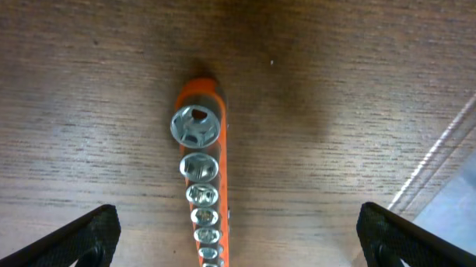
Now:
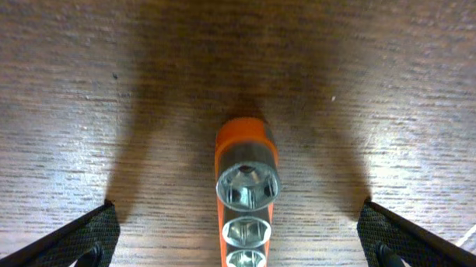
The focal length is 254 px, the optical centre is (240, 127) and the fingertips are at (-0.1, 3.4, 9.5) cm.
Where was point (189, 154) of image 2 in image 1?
[159, 109]
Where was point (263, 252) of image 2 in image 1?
[216, 188]
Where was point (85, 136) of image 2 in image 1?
[75, 93]
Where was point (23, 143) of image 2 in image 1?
[26, 99]
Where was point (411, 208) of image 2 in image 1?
[351, 162]
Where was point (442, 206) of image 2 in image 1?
[376, 161]
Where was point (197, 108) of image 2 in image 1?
[163, 69]
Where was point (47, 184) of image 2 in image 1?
[46, 135]
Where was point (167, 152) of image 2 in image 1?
[141, 108]
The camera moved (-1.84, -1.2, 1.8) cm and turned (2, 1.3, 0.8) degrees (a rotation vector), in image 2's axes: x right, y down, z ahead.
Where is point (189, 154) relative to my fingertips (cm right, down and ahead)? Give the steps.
In image 1: (159, 109)
Lens distortion: small
With the camera's turn undone = (159, 109) rotated by (-2, -1.3, -0.8) degrees = (153, 119)
Parallax in x = 153 - 189 = -36 px
Pixels from centre = 153 - 240 = -87 px
Depth = (focal length * move right - pixels from centre * move ahead) / parallax = (254 * (-1.84) - (-87) * 1.8) / (-36) = (-467.36 - (-156.6)) / (-36) = -310.76 / (-36) = 8.6 cm
Right of the camera = (x - centre x) * depth / focal length = (189 - 240) * 8.6 / 254 = -1.7 cm
Down from the camera = (y - centre y) * depth / focal length = (154 - 127) * 8.6 / 254 = 0.9 cm
Offset = (right, down, depth) - fingertips = (-1.7, 0.9, 8.6) - (-0.1, 3.4, 9.5) = (-1.6, -2.5, -0.9) cm
Would closing now pinch that exact spot? no
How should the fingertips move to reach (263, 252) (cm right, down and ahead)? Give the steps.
In image 1: (216, 188)
Lens distortion: small
With the camera's turn undone = (216, 188) rotated by (-2, -1.3, -0.8) degrees = (211, 198)
Parallax in y = 198 - 252 = -54 px
Pixels from centre = 198 - 127 = 71 px
Depth = (focal length * move down - pixels from centre * move ahead) / parallax = (254 * (-1.2) - 71 * 1.8) / (-54) = (-304.8 - 127.8) / (-54) = -432.6 / (-54) = 8.0 cm
Right of the camera = (x - centre x) * depth / focal length = (263 - 240) * 8.0 / 254 = 0.7 cm
Down from the camera = (y - centre y) * depth / focal length = (252 - 127) * 8.0 / 254 = 3.9 cm
Offset = (right, down, depth) - fingertips = (0.7, 3.9, 8.0) - (-0.1, 3.4, 9.5) = (0.8, 0.5, -1.5) cm
Would closing now pinch that exact spot? yes
